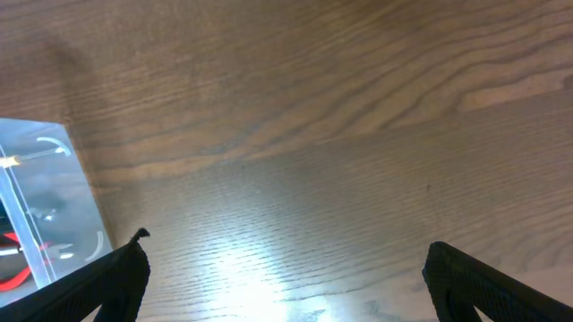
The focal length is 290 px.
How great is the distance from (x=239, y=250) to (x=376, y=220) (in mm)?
151

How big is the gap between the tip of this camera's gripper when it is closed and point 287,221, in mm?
218

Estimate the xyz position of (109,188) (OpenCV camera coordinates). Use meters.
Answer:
(-0.192, 0.032, 0.318)

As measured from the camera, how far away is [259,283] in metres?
0.321

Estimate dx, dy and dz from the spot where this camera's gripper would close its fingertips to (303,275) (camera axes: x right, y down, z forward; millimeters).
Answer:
(21, 92, 222)

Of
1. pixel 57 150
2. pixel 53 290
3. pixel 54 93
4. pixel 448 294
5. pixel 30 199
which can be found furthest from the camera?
pixel 54 93

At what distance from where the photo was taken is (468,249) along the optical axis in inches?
11.93

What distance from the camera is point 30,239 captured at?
225 millimetres

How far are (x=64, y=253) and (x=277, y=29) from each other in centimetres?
28.6

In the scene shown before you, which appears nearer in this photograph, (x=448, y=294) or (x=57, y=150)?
(x=448, y=294)

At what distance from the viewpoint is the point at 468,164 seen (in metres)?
0.294

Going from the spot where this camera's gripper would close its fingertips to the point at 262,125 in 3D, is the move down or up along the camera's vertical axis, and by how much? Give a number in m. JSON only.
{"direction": "up", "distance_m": 0.070}

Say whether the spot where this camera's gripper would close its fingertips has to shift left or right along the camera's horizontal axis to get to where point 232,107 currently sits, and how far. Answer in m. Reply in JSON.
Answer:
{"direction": "left", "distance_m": 0.053}

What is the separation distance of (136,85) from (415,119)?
0.291 m

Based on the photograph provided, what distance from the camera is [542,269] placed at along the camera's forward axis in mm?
301

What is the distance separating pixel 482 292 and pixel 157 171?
0.306 metres

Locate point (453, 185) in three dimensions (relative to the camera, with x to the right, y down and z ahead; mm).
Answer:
(174, 27, 297)

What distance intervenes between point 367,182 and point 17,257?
401 mm

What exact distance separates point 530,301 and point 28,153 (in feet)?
1.106

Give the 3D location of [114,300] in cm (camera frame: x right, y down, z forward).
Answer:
(-4.8, 4.0, 8.1)

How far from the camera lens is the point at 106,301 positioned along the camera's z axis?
7.9cm

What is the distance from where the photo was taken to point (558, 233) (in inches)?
11.65

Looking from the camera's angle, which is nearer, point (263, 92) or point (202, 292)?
point (263, 92)

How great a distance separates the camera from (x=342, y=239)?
0.310 metres

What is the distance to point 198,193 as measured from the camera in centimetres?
31.3

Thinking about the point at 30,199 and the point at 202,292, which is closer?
the point at 30,199

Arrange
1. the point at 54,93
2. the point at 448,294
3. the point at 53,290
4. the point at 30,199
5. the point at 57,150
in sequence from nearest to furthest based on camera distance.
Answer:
the point at 53,290 < the point at 448,294 < the point at 30,199 < the point at 57,150 < the point at 54,93
